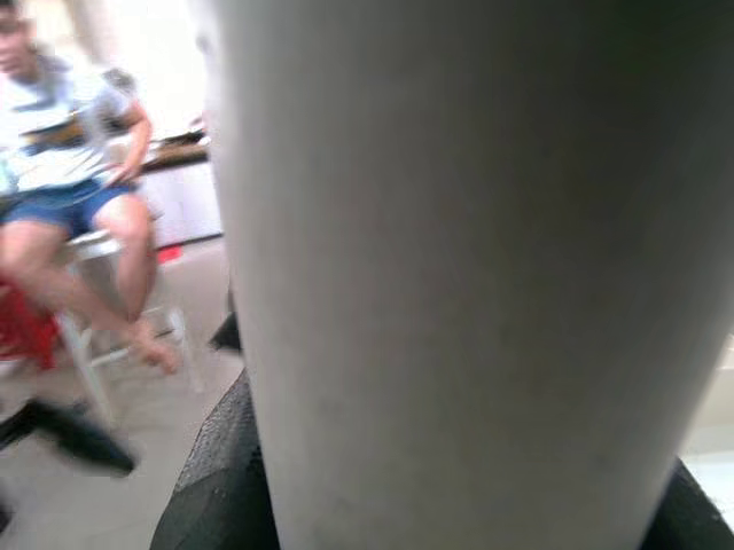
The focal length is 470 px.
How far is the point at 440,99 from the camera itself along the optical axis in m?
0.04

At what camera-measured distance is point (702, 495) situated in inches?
2.41

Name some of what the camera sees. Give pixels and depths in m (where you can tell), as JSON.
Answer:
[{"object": "seated person", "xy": [69, 183]}, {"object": "white leg", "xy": [458, 275], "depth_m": 0.046}]

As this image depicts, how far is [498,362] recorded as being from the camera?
0.159 ft

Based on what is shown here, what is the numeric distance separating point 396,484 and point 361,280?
0.03 meters

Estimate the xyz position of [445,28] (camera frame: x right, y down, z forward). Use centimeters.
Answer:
(0.7, -2.1, 4.0)

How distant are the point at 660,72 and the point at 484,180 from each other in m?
0.02

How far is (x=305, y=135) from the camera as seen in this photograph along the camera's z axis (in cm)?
4.6

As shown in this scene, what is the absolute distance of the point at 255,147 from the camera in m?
0.05

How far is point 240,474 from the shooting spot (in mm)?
60

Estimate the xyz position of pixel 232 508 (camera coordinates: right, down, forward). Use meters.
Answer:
(-0.016, 0.030, 0.058)

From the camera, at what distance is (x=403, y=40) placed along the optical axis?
41 mm

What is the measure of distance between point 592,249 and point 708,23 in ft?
0.07

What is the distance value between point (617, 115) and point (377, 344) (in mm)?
32

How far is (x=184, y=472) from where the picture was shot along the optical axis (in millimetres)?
62
